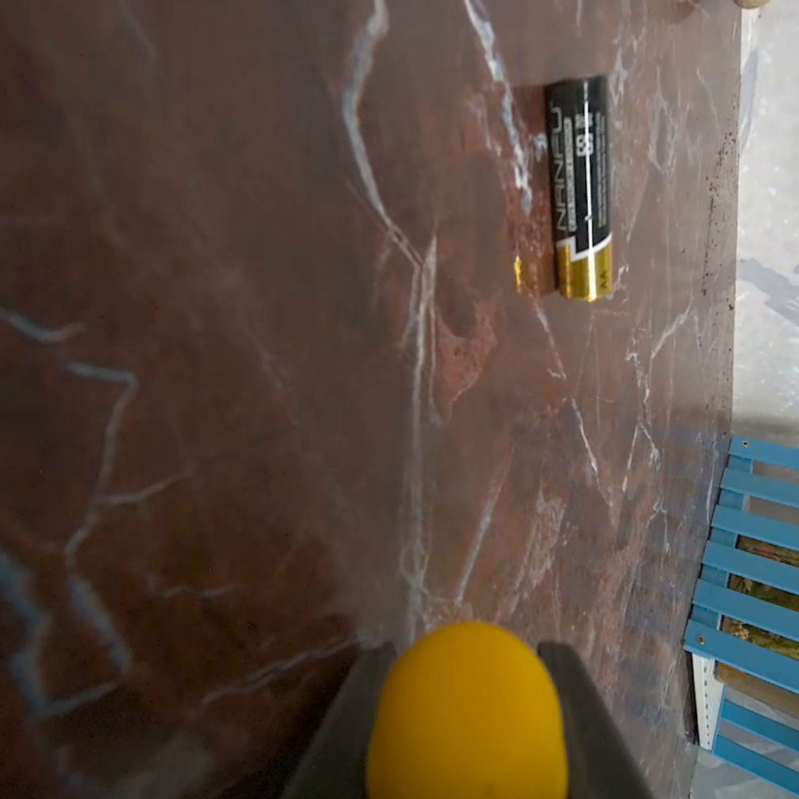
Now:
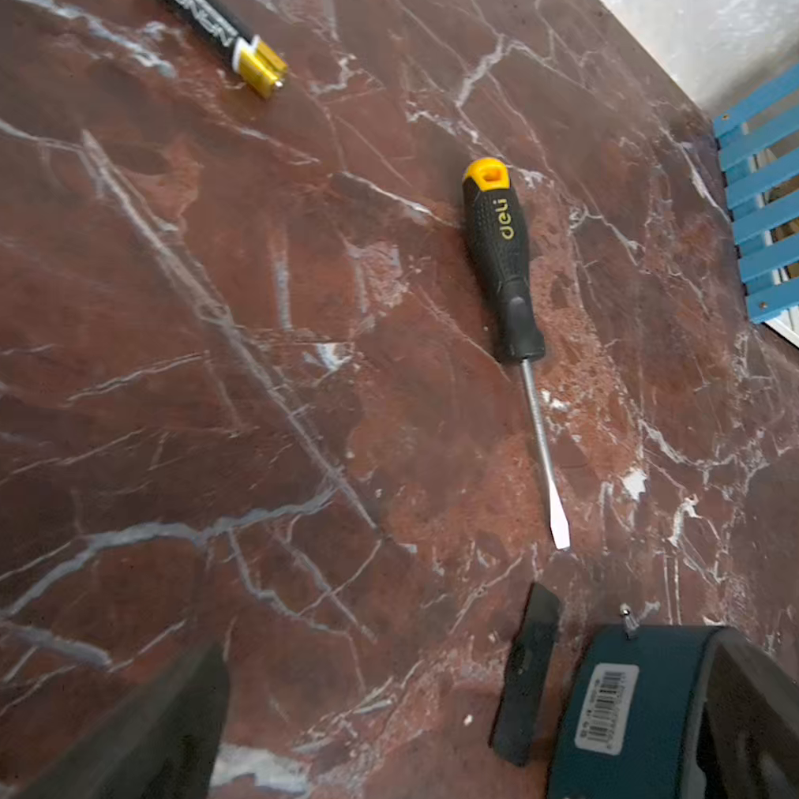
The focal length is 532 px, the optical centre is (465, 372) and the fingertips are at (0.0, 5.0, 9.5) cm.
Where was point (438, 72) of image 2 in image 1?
[656, 315]
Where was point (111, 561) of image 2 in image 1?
out of view
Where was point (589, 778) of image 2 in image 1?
out of view
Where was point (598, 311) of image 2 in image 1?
[630, 620]
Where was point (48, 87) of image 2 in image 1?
[435, 155]
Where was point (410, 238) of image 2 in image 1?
[575, 499]
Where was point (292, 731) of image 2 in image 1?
out of view
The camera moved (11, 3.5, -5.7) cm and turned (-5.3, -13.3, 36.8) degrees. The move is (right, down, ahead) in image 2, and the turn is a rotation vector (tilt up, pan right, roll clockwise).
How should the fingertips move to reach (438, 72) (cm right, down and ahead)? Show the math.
Match in image 1: (656, 315)
Lens distortion: small
Without the rotation = (656, 315) rotated by (5.3, 13.3, -36.8) degrees = (706, 99)
Disparity in x = 706 - 438 = 268 px
Pixels from centre = 706 - 465 = 241 px
Depth = (focal length · move right - pixels from centre · move ahead) / disparity = (532 · 11 - 241 · (-5.7)) / 268 = (5852 - (-1373.7)) / 268 = 7225.7 / 268 = 27.0 cm
Right of the camera ≈ -1.4 cm
Down from the camera ≈ -14.3 cm
Offset = (right, down, depth) - fingertips = (-1.4, -14.3, 27.0) - (0.0, 5.0, 9.5) = (-1.4, -19.3, 17.5) cm
Would the fingertips close on that exact spot? no
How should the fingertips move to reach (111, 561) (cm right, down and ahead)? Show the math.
Match in image 1: out of view, so can't triangulate
Estimated depth ≈ 12.9 cm
Right of the camera ≈ -8.6 cm
Down from the camera ≈ 4.3 cm
Offset = (right, down, depth) - fingertips = (-8.6, 4.3, 12.9) - (0.0, 5.0, 9.5) = (-8.6, -0.7, 3.4) cm
Would the fingertips close on that exact spot? no
